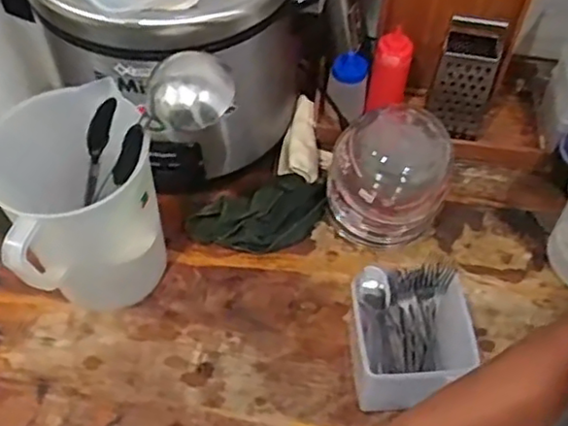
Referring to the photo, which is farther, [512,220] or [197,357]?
[512,220]

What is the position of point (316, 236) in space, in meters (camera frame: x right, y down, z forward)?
(0.050, 0.036, 1.025)

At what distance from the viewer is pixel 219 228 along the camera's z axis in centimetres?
101.1

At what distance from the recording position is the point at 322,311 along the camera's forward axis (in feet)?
3.10

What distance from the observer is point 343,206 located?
3.218 feet

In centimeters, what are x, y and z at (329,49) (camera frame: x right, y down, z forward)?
(8.1, -29.0, 115.5)

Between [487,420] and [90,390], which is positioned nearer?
[487,420]

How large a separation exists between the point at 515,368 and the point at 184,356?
1.638 feet

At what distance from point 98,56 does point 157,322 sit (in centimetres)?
37.5

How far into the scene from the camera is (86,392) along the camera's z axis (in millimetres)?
876

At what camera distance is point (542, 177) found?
109.7cm

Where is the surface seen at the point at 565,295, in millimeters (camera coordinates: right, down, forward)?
(424, 124, 977)

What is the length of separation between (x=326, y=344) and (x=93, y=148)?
41.0 centimetres

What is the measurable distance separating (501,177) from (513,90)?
0.21 meters

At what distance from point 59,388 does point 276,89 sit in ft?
1.82

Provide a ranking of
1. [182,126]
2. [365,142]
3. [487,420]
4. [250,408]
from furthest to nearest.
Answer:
[365,142] → [250,408] → [182,126] → [487,420]

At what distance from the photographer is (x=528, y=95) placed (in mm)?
1197

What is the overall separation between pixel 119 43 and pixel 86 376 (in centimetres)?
44.9

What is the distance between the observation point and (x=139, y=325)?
934 mm

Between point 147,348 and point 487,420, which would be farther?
point 147,348

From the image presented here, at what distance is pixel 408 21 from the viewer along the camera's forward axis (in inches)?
47.07

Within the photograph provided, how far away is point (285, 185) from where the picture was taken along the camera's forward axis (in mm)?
1035

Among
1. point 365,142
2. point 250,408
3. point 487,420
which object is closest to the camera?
point 487,420
